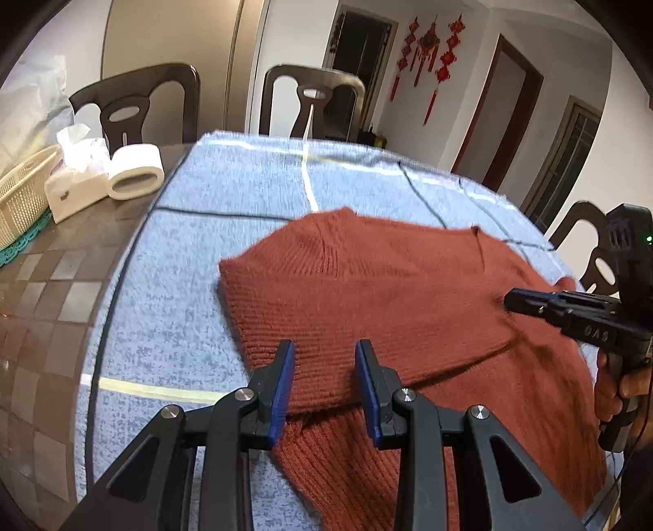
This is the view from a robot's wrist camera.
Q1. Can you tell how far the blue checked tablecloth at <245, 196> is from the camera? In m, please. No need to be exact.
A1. 0.24

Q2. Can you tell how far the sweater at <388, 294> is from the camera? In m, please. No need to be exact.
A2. 0.18

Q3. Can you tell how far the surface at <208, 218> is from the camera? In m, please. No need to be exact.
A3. 0.20

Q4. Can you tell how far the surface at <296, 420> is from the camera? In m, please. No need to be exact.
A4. 0.11

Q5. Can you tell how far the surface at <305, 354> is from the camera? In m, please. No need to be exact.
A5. 0.13

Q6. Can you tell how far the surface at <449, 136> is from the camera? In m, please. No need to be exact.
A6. 1.81

